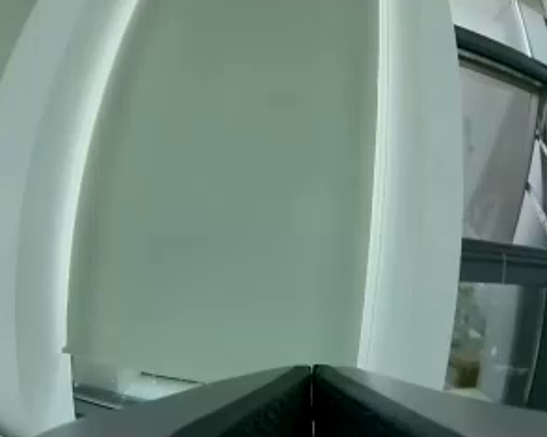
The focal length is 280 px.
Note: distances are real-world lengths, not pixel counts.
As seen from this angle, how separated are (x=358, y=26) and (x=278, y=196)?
573 mm

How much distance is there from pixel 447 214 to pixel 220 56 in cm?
72.3

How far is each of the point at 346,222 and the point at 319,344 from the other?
331mm

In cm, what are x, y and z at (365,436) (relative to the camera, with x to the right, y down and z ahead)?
(2.7, 6.8, 7.0)

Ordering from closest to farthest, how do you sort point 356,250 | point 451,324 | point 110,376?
point 451,324
point 356,250
point 110,376

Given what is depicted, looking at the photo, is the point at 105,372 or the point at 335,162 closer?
the point at 335,162

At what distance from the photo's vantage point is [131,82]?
2.495ft

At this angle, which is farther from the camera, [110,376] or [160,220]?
[110,376]

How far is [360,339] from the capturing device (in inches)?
26.65

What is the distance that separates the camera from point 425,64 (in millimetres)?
544

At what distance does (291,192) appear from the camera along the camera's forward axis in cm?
71.2

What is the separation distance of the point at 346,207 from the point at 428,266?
26.6 centimetres

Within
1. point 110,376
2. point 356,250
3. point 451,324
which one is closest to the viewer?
point 451,324

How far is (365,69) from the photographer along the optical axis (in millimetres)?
723

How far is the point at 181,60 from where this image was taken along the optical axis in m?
0.755

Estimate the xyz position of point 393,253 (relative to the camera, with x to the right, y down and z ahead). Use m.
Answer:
(0.273, 0.080, 0.599)

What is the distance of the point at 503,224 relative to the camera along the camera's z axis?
40.20 inches

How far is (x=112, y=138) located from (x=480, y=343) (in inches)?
71.51

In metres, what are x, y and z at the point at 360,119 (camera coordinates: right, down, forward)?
(0.228, -0.270, 0.715)

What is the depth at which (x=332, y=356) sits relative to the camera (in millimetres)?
678

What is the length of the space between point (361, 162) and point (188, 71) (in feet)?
1.795

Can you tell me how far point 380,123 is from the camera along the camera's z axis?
0.702m
